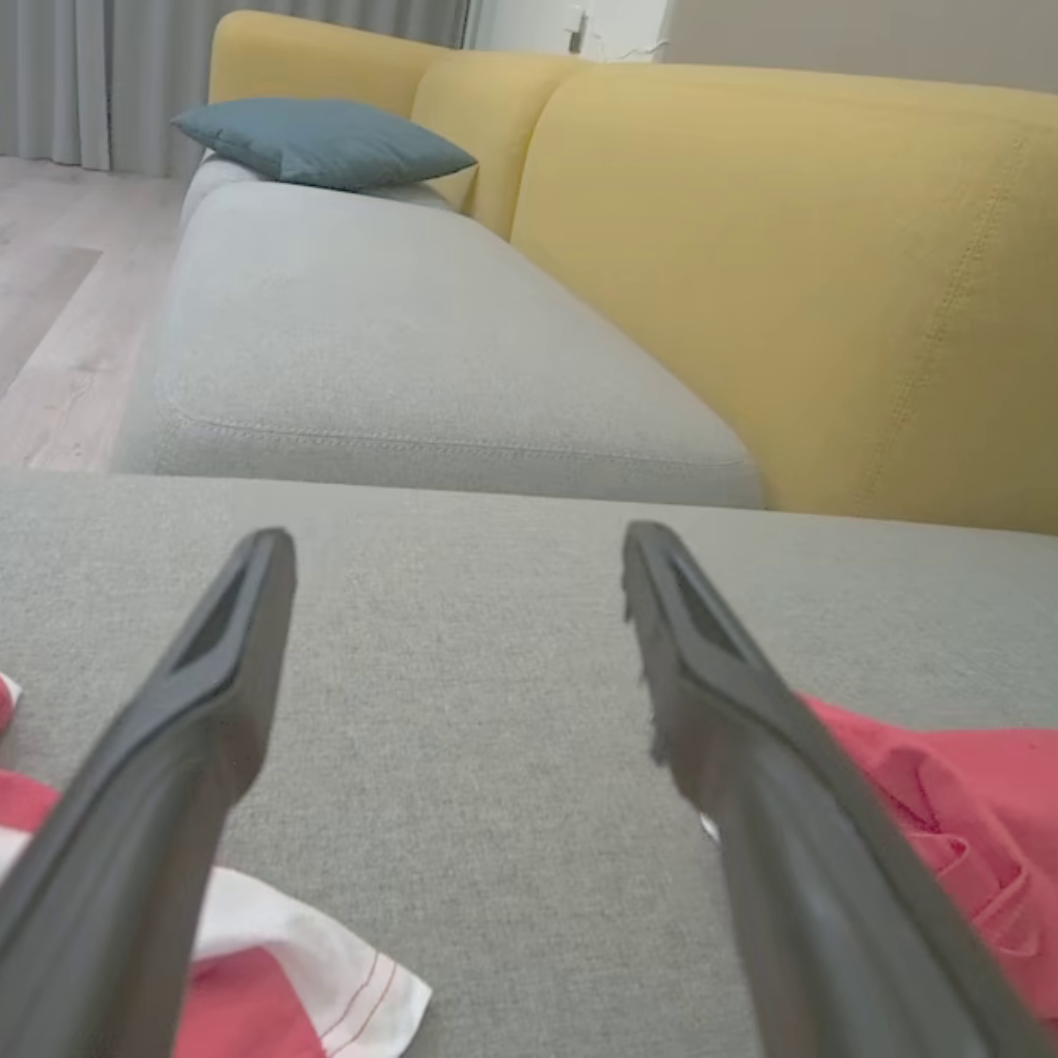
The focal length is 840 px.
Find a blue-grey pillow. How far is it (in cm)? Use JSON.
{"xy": [311, 141], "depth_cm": 163.4}
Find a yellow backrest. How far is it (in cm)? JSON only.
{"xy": [911, 260], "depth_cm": 67.6}
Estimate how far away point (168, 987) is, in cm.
6.3
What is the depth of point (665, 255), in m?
1.062
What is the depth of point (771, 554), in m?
0.480
